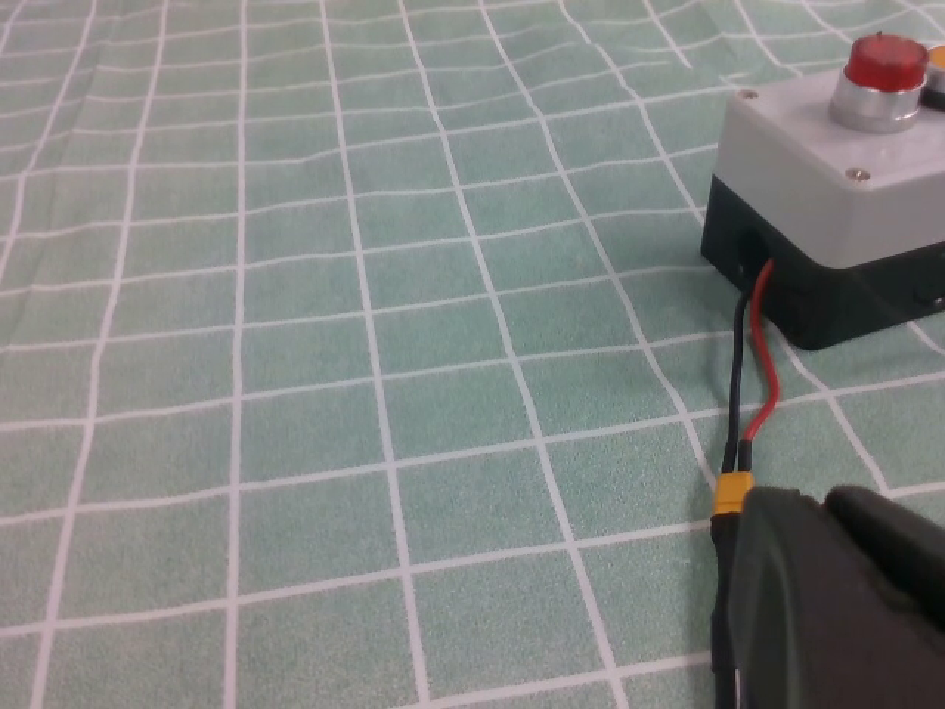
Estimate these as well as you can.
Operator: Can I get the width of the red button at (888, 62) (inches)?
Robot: Best guess: 0.9 in.
